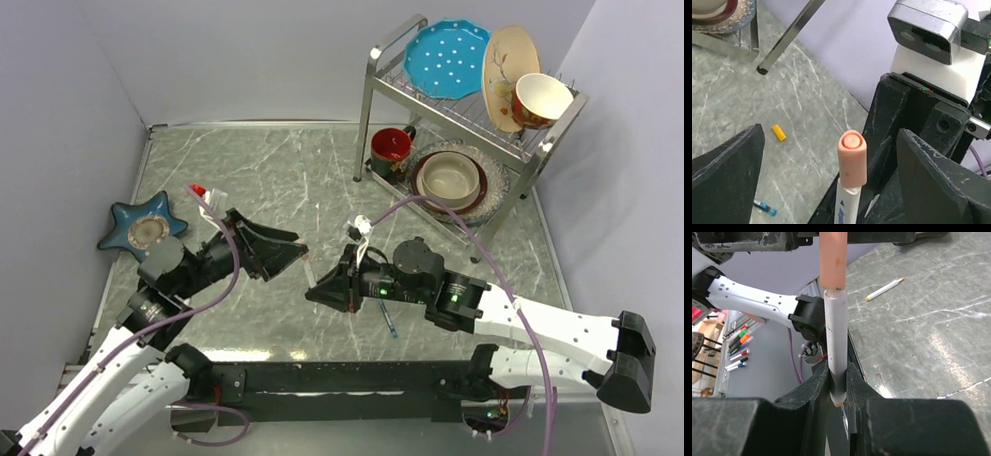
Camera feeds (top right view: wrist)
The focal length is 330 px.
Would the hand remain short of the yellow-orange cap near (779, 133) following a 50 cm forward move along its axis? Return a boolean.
False

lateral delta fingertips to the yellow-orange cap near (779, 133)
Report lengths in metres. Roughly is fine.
0.11 to the left

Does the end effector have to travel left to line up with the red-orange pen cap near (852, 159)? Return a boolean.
False

